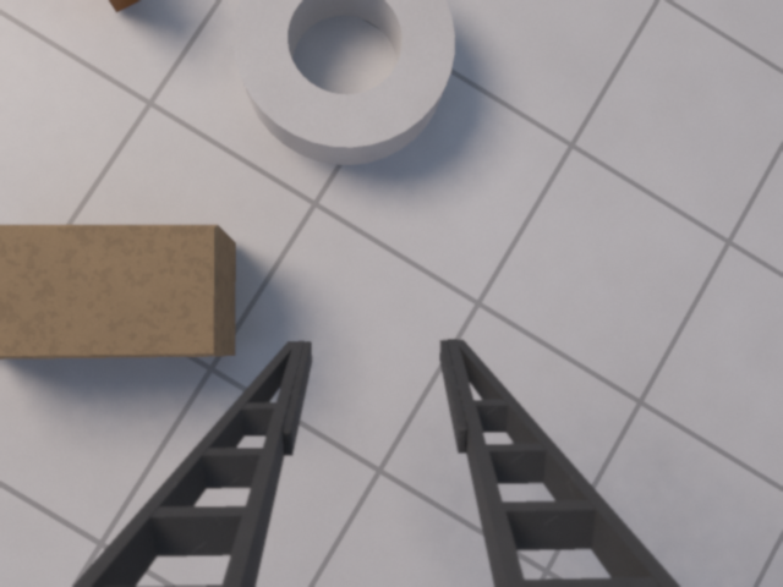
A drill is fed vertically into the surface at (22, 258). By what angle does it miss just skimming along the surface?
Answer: 90°
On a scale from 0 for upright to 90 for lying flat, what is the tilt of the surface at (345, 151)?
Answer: 2°
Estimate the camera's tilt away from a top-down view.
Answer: 6°
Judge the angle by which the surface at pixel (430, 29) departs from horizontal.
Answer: 0°
